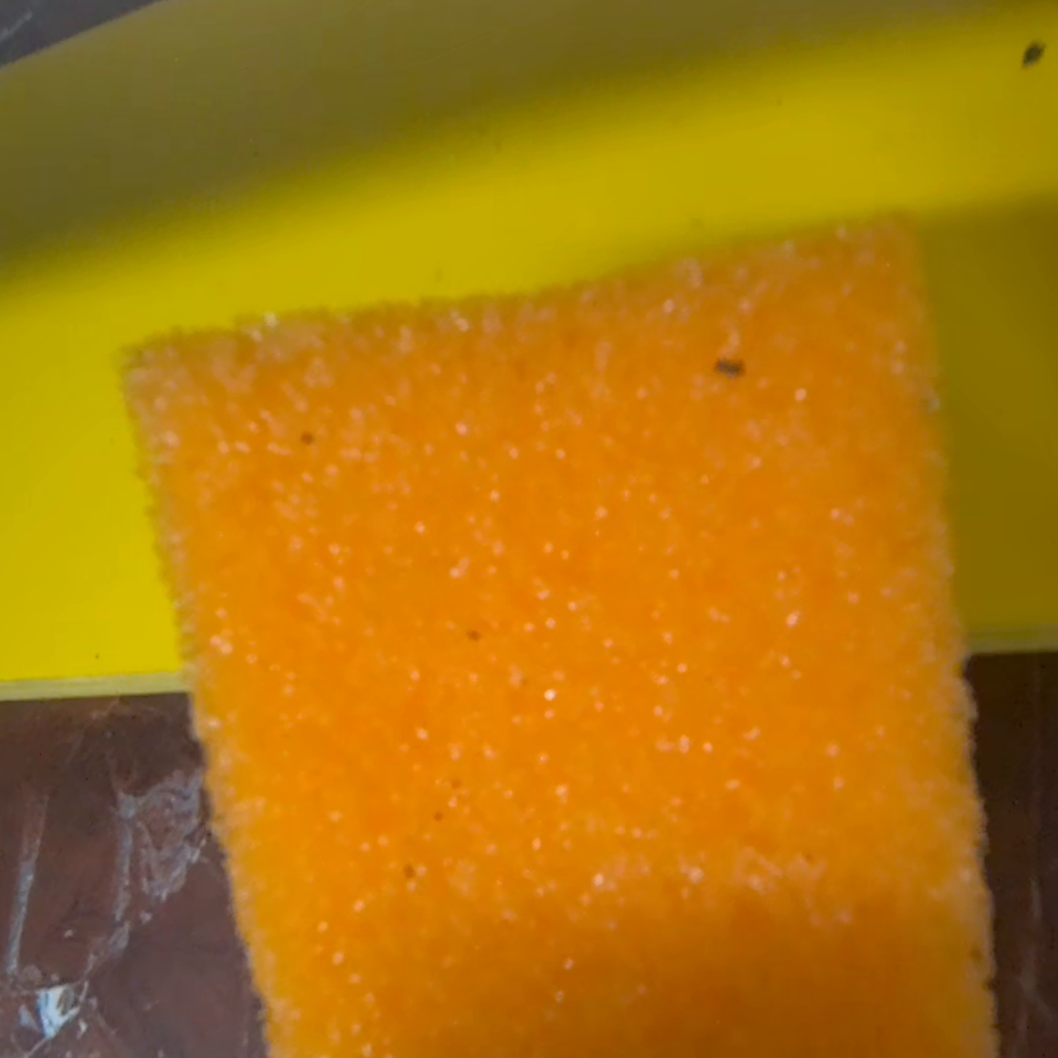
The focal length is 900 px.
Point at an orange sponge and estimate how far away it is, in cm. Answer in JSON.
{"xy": [576, 685], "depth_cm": 7.8}
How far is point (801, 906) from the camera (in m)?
0.077
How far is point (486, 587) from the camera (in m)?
0.078
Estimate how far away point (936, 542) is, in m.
0.077
